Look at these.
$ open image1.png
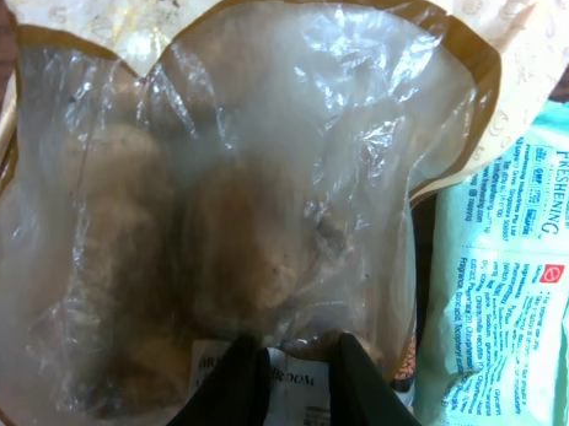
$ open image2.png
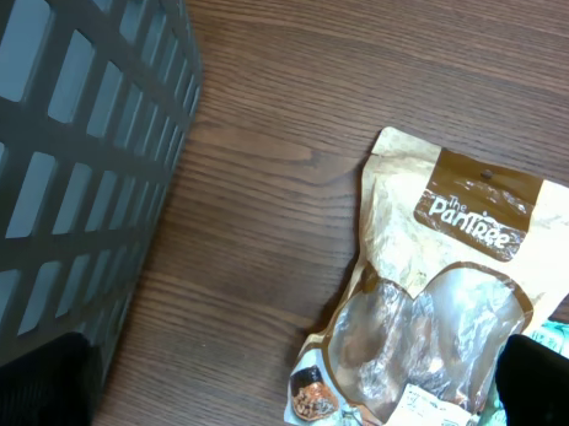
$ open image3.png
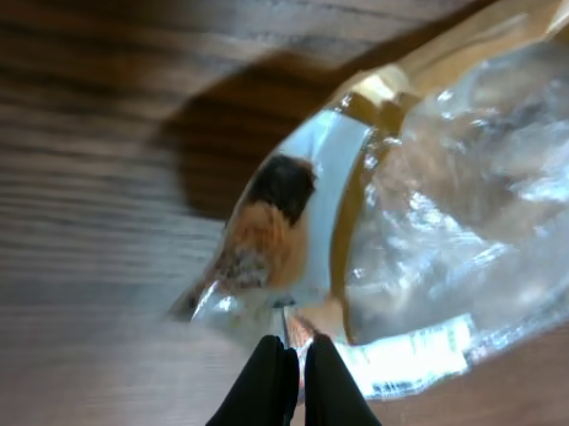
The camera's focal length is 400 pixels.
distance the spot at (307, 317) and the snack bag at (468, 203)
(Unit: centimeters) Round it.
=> 5 centimetres
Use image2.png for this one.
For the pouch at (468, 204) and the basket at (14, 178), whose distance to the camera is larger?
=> the pouch
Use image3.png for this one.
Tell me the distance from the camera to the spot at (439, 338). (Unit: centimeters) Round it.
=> 12 centimetres
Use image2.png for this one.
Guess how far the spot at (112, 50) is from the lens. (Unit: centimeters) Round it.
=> 16 centimetres
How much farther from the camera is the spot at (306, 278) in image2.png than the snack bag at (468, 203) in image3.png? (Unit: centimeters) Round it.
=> 20 centimetres
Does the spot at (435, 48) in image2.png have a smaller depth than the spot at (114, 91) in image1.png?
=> no
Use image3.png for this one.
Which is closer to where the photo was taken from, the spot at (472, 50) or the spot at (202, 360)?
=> the spot at (472, 50)
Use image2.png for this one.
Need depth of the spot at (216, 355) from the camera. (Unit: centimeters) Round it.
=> 30 centimetres
